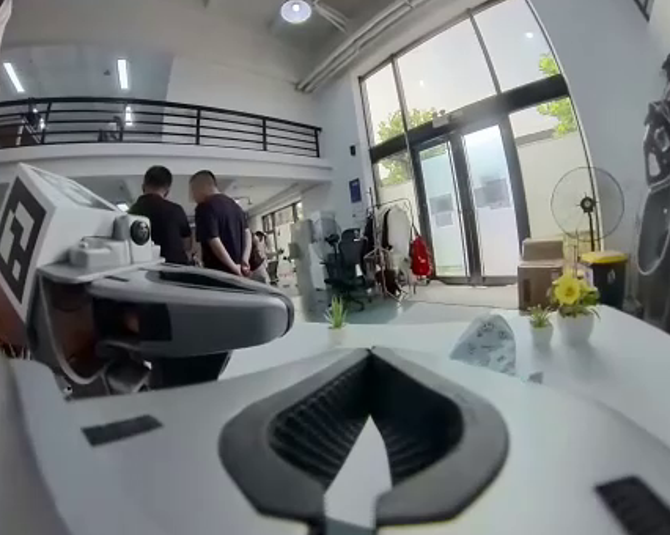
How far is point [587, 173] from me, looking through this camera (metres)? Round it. approximately 1.57 metres
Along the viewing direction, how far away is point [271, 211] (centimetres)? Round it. approximately 598 centimetres
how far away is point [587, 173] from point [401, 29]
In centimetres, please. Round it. approximately 372 centimetres
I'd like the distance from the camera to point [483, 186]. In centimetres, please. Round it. approximately 283 centimetres
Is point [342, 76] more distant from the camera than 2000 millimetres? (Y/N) Y
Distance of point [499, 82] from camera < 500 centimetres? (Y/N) Y
